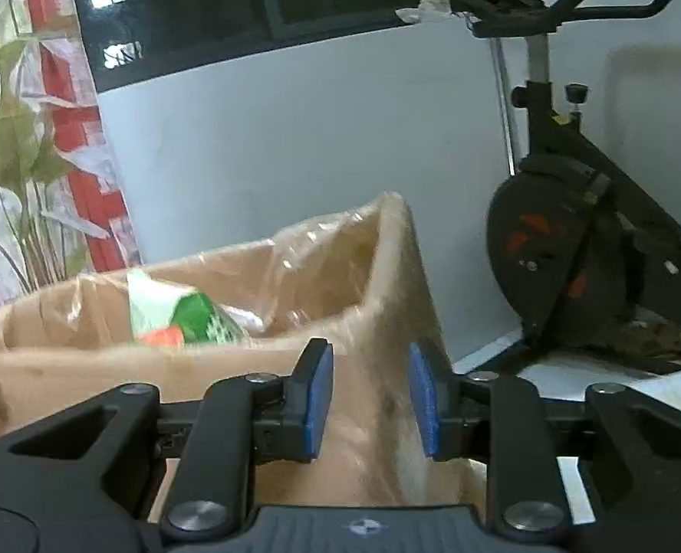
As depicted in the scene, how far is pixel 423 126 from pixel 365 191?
0.258 meters

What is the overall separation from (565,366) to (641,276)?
374 mm

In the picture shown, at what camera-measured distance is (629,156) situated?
4.327 feet

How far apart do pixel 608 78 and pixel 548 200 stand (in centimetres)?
38.4

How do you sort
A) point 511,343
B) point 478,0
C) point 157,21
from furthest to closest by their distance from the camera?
point 511,343, point 157,21, point 478,0

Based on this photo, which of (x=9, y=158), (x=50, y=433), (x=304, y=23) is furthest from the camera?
(x=304, y=23)

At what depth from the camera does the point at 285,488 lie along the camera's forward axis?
0.215 metres

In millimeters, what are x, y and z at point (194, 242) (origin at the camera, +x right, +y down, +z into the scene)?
(-327, -72, 1249)

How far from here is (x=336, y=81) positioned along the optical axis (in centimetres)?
138.9

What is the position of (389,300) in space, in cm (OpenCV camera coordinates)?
(1.9, 1.0, 22.5)

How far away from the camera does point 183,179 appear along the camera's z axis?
122.9 cm

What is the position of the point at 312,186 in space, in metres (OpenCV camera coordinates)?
(-0.069, -0.218, 1.377)

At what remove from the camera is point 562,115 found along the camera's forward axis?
1282mm

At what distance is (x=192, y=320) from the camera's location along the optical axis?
0.979 feet

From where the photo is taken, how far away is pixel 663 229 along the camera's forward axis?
97.3 centimetres

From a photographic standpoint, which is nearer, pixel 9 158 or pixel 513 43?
pixel 9 158

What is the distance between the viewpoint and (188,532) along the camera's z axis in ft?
0.188

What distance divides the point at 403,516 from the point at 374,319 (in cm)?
14.6

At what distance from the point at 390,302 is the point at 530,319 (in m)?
1.332

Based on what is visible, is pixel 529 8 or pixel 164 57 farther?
pixel 164 57

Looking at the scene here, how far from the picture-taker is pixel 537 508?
2.34 inches

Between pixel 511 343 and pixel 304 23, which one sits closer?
pixel 304 23

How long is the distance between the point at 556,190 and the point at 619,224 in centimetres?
16.6
